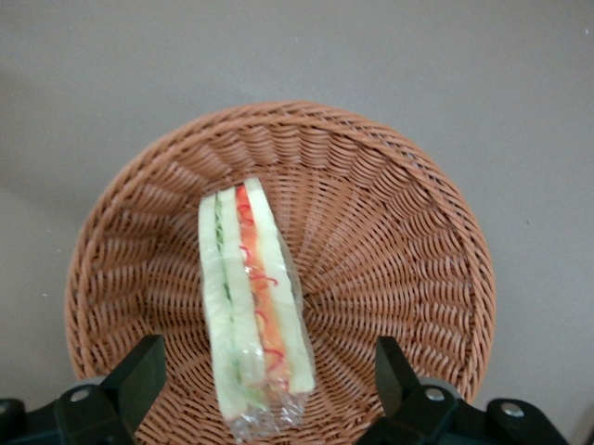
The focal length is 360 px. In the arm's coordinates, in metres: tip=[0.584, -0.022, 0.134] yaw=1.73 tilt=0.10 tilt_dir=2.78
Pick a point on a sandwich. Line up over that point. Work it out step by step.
Sandwich: pixel (251, 297)
Going straight down, the gripper lands at: (273, 325)
Gap right in the picture ~ -0.012 m
Gap up in the picture ~ 0.012 m
Picture right, in the arm's axes = (cos(yaw), sin(yaw)) = (cos(1.73), sin(1.73)) = (-0.159, 0.987)
Picture up, in the arm's axes = (-sin(yaw), cos(yaw)) = (-0.987, -0.159)
Move = gap right * picture right + gap up * picture up = -0.012 * (-0.159, 0.987) + 0.012 * (-0.987, -0.159) = (-0.010, -0.014) m
Target = tip + move = (0.584, -0.022) + (-0.010, -0.014) = (0.574, -0.036) m
Distance to move = sqrt((-0.010)**2 + (-0.014)**2) = 0.017 m
Lined up to begin with (within 0.02 m)? 0.017 < 0.02, so yes
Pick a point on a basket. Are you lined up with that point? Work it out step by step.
Basket: pixel (390, 241)
Going straight down, the gripper lands at: (273, 325)
Gap right in the picture ~ 0.090 m
Gap up in the picture ~ 0.031 m
Picture right, in the arm's axes = (cos(yaw), sin(yaw)) = (cos(1.73), sin(1.73)) = (-0.159, 0.987)
Picture up, in the arm's axes = (-sin(yaw), cos(yaw)) = (-0.987, -0.159)
Move = gap right * picture right + gap up * picture up = 0.090 * (-0.159, 0.987) + 0.031 * (-0.987, -0.159) = (-0.045, 0.084) m
Target = tip + move = (0.584, -0.022) + (-0.045, 0.084) = (0.539, 0.062) m
Distance to move = sqrt((-0.045)**2 + 0.084**2) = 0.095 m
Lined up (within 0.02 m)? 0.095 >= 0.02, so no
